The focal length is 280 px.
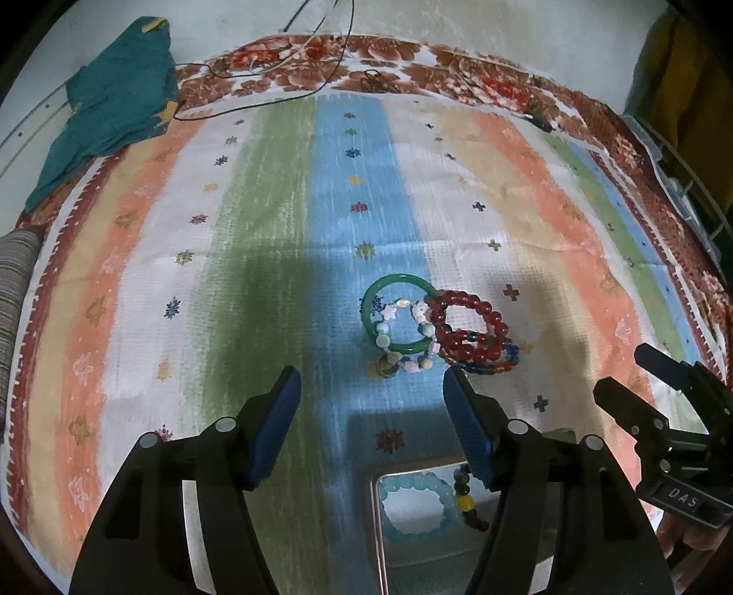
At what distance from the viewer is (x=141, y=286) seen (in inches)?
8.62

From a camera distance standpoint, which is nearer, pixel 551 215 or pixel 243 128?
pixel 551 215

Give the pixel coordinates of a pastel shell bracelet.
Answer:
(403, 338)

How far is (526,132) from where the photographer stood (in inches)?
18.45

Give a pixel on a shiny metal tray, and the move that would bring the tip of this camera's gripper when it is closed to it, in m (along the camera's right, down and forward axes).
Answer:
(376, 512), offset (0.004, 0.115, 0.029)

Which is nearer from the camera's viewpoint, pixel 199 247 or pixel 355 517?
pixel 355 517

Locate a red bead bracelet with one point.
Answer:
(472,325)

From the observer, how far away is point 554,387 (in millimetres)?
218

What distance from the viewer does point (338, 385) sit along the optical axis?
8.20 inches

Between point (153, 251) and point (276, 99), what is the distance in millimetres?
386

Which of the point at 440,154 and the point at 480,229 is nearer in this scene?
the point at 480,229

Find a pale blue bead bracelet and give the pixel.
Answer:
(419,503)

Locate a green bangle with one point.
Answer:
(390, 288)

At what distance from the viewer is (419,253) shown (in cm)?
27.2

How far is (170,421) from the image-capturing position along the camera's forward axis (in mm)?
168

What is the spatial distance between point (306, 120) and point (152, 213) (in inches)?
10.92

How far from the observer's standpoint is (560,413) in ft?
0.676

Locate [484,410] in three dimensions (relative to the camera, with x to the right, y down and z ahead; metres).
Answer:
(0.036, 0.035, 0.080)

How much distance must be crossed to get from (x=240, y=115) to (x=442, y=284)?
1.508 feet

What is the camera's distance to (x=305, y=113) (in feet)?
1.292

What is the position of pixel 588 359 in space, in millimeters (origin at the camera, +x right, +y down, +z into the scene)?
(237, 63, 235)

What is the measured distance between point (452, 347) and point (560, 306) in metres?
0.146
